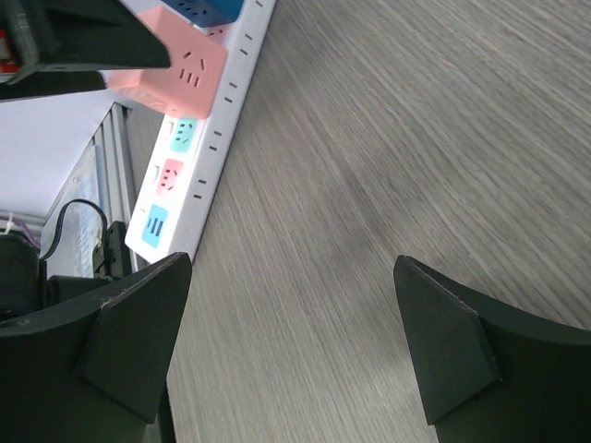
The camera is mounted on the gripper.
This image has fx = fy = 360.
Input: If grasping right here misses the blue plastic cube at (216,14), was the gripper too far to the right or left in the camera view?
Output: right
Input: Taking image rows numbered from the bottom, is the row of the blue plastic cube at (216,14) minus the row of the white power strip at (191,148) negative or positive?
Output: positive
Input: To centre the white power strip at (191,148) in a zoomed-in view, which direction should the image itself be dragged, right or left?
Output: right
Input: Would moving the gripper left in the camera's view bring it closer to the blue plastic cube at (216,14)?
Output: yes
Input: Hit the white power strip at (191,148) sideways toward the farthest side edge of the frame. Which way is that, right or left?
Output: right
